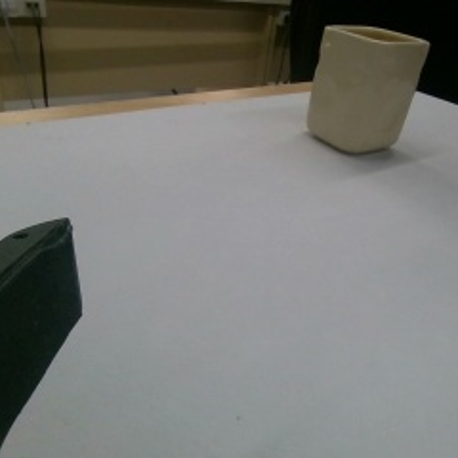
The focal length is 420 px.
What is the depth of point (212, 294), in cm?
22.9
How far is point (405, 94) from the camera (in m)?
0.399
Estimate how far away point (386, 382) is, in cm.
19.3
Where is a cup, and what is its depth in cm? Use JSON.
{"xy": [371, 58], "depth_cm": 36.4}
